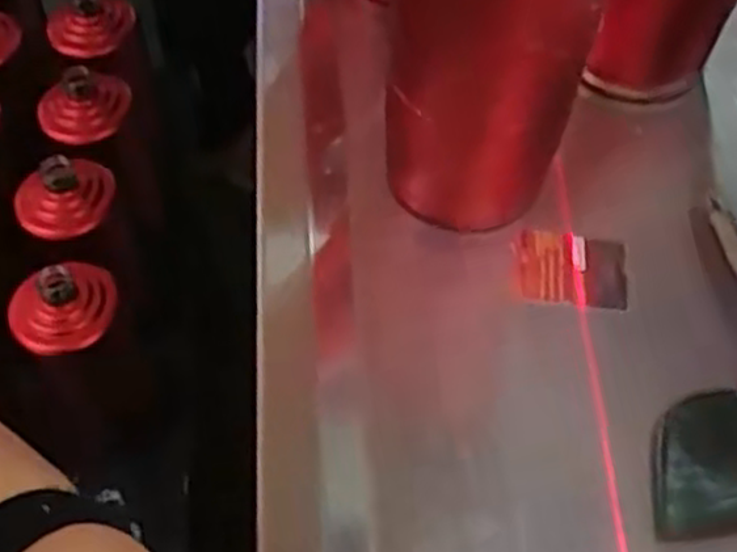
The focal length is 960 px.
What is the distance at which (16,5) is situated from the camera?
34.54 inches

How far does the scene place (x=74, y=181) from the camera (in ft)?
2.428

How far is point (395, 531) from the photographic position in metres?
0.365

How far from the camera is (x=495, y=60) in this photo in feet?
1.240

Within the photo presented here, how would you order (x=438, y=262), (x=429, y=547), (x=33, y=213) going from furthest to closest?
1. (x=33, y=213)
2. (x=438, y=262)
3. (x=429, y=547)

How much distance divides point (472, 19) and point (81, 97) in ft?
1.684

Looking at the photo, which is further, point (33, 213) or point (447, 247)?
point (33, 213)

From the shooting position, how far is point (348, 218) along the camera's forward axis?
0.452 metres

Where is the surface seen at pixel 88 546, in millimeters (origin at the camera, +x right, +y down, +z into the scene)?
(-82, 79, 274)

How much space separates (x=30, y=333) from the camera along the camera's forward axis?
0.682 metres

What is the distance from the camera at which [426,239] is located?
45.8cm

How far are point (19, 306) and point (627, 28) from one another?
0.442 meters

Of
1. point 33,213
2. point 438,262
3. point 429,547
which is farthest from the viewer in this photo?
point 33,213

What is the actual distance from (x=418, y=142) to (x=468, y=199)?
0.038 meters

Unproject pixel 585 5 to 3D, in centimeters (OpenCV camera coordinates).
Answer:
(7.8, -9.7, 36.4)

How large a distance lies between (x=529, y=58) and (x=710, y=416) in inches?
6.23

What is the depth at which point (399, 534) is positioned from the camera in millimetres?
364

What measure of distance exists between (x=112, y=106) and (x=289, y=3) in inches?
10.42

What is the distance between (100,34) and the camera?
2.819 feet

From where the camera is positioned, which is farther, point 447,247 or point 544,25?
point 447,247

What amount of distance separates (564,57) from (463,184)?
73mm

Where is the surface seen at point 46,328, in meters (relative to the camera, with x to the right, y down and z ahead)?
(-0.229, 0.038, 0.677)
